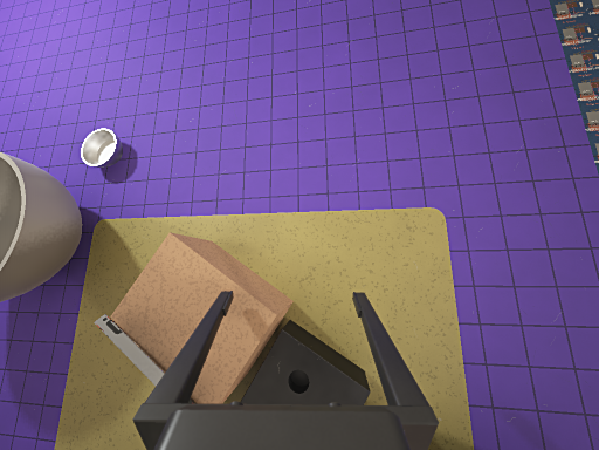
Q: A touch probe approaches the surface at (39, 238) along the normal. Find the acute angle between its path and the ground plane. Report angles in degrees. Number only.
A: 4
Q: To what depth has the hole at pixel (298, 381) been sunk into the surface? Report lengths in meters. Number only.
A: 0.010
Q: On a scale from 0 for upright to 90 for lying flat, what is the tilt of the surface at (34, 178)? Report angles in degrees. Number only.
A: 4
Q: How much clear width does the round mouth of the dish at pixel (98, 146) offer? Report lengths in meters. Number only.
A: 0.046
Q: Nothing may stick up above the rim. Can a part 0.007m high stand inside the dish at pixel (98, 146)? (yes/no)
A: yes
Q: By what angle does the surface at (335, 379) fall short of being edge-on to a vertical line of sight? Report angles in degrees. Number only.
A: 90
